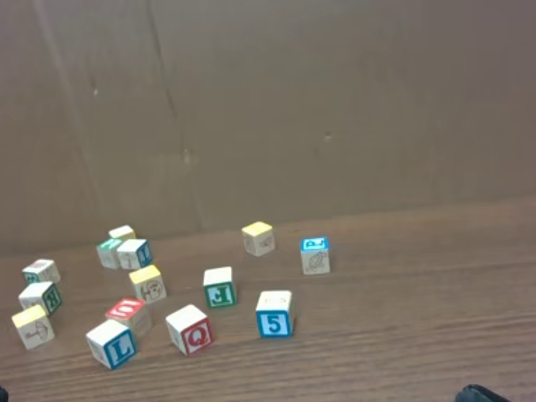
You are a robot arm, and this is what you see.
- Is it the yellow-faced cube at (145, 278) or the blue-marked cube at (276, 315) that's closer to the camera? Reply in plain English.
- Going with the blue-marked cube.
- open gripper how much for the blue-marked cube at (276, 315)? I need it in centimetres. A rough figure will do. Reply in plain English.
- It measures about 3 cm.
